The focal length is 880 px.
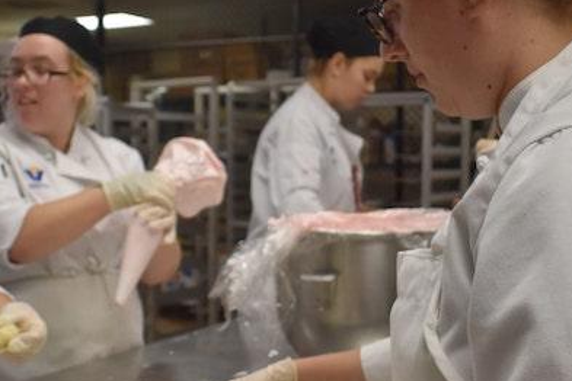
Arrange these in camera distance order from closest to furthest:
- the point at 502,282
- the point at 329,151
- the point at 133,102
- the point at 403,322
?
the point at 502,282
the point at 403,322
the point at 329,151
the point at 133,102

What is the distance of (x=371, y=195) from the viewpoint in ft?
17.8

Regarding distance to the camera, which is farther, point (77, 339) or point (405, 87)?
point (405, 87)

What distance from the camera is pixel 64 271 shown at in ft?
8.38

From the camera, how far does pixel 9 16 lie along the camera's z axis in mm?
7801

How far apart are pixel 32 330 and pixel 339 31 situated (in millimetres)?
2314

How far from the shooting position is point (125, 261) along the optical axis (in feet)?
8.14

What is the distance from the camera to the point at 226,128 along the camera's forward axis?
229 inches

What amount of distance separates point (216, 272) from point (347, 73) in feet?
7.13

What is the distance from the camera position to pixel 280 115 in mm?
3906

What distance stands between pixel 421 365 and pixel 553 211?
0.26m

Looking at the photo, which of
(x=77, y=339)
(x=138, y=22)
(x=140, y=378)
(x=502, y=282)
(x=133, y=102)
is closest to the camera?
(x=502, y=282)

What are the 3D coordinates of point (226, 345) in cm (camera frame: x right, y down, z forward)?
(-17, 45, 251)

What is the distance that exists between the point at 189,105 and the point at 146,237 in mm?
4267

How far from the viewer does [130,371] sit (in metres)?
2.17

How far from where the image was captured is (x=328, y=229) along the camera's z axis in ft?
7.04

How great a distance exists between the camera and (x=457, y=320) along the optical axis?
0.88m

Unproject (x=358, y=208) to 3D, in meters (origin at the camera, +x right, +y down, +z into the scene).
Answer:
(0.34, 0.09, 4.26)

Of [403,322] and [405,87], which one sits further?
[405,87]

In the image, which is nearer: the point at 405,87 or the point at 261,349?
the point at 261,349

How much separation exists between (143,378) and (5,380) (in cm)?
55

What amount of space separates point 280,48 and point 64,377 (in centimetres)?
514

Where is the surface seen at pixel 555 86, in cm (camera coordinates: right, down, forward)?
(25, -10, 88)
